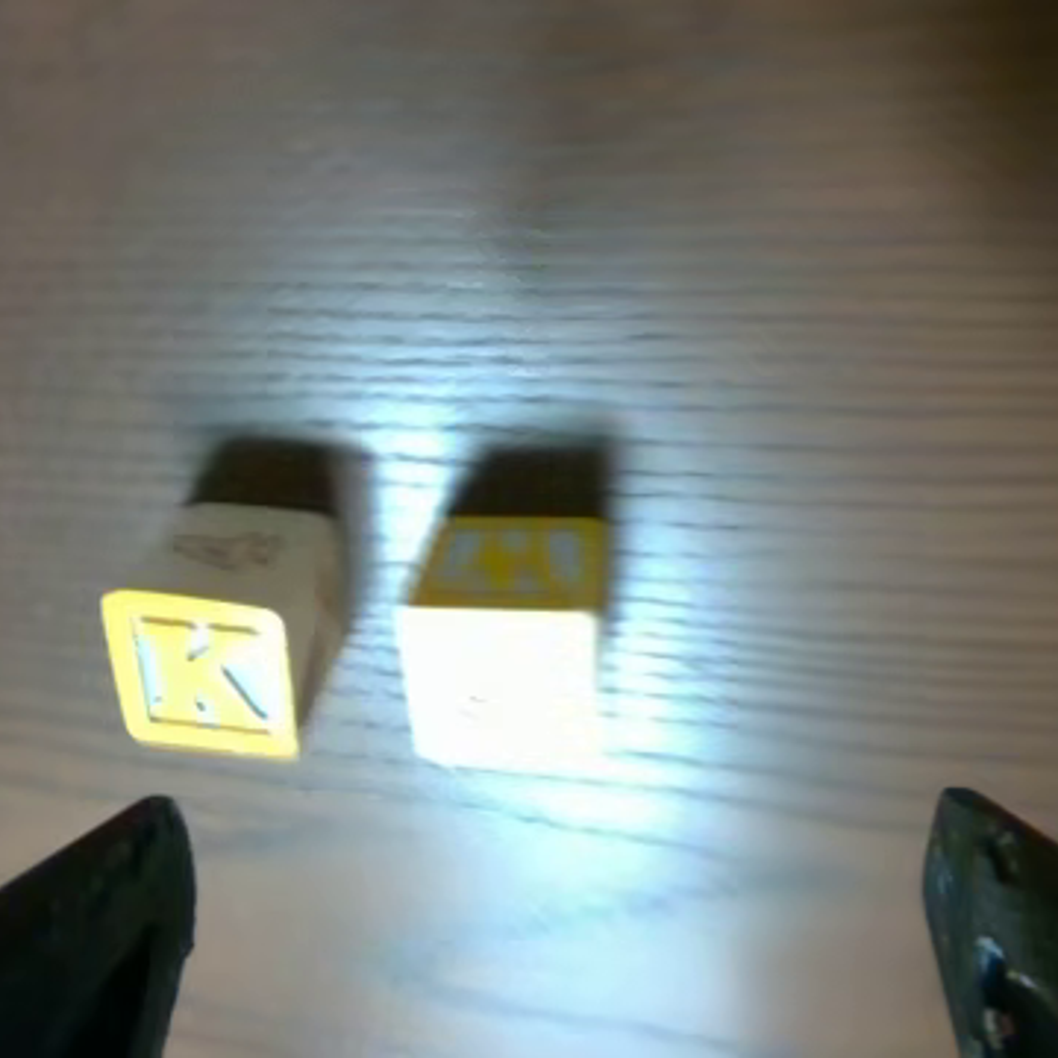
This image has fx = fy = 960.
Operator: Ignore everything else; how wide is the plain whitish block at (501,615) (m)? No need to be exact. Leave out the unit.
Robot: 0.03
Operator: How far does the camera sit from the plain whitish block at (501,615) (m)? No need to be exact. Leave out the unit.
Robot: 0.14
